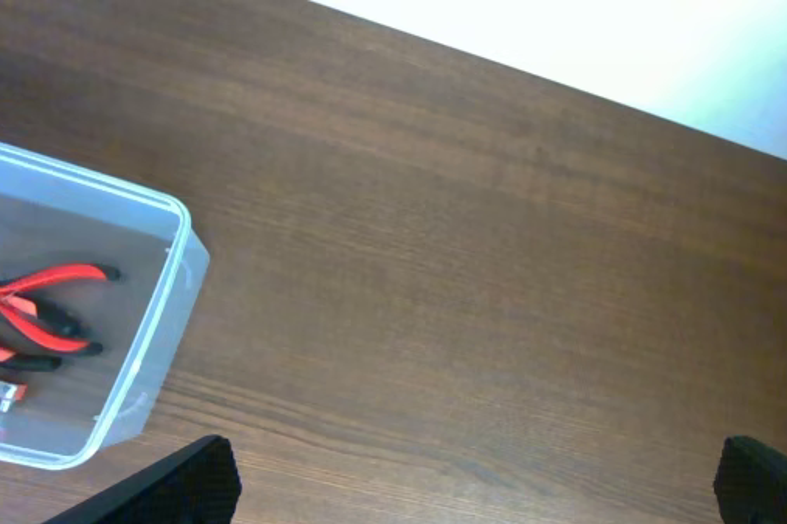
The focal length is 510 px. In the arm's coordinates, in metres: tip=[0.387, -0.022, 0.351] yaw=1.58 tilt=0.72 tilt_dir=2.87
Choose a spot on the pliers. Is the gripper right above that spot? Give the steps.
Pliers: pixel (45, 324)
Where the gripper would land: (375, 420)
Offset right in the image ~ -0.254 m
Offset up in the image ~ 0.070 m
Image right, in the arm's axes = (cos(yaw), sin(yaw)) = (cos(1.58), sin(1.58)) = (-0.009, 1.000)
Image up, in the arm's axes = (-sin(yaw), cos(yaw)) = (-1.000, -0.009)
Move = offset right * image right + offset up * image up = -0.254 * (-0.009, 1.000) + 0.070 * (-1.000, -0.009) = (-0.068, -0.255) m
Target = tip + move = (0.387, -0.022) + (-0.068, -0.255) = (0.319, -0.277) m
Distance to move = sqrt((-0.068)**2 + (-0.255)**2) = 0.264 m
Lined up (within 0.02 m)? 0.264 >= 0.02, so no
